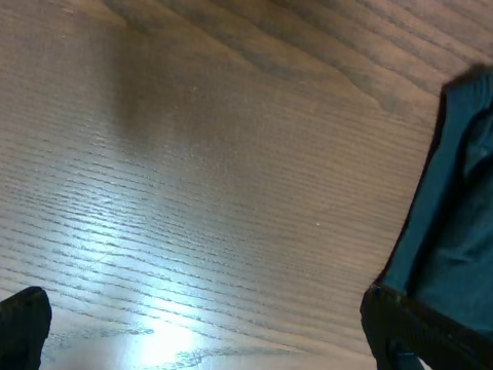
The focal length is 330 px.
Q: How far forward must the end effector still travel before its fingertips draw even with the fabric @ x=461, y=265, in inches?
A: about 4.8 inches
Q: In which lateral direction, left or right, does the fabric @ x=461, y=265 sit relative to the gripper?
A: right
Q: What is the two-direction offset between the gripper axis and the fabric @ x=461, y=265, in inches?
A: right 7.4 inches / down 3.5 inches
